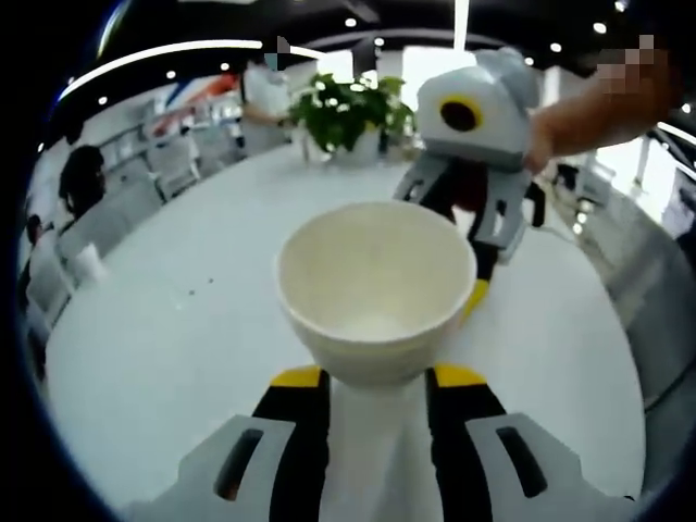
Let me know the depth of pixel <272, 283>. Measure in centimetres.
26.0 cm.
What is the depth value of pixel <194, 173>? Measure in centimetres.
Depth: 182.5 cm.
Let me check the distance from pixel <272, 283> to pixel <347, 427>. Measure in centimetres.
About 18.5 cm apart.
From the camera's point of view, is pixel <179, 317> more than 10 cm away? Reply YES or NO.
YES
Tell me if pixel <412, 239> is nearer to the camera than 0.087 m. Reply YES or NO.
NO
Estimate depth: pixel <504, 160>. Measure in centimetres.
About 12.6 cm from the camera.
